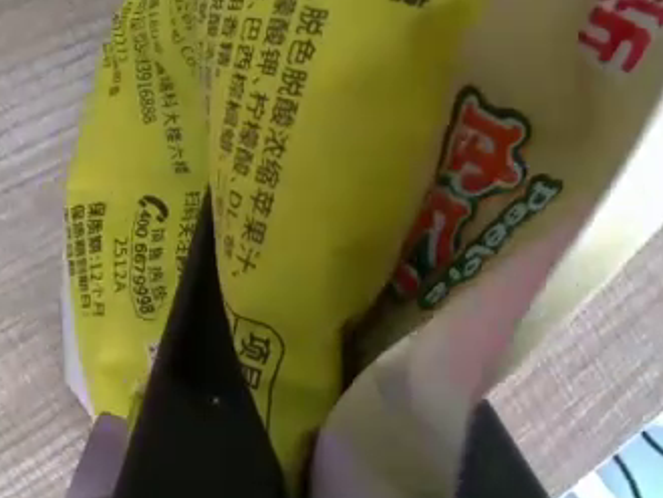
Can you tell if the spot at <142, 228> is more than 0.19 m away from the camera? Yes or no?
No.
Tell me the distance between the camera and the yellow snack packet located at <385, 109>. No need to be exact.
The yellow snack packet located at <385, 109> sits about 0.06 m away.
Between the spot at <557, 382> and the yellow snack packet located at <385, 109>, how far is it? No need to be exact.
0.19 m
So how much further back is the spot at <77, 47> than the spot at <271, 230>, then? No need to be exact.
Looks like 0.11 m.
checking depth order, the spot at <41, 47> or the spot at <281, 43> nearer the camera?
The spot at <281, 43> is nearer the lens.
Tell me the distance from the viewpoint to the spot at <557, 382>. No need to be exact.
0.23 m, roughly.
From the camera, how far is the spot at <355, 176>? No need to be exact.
It's about 0.06 m away.
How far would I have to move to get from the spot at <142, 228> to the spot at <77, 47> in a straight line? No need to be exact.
0.10 m or so.
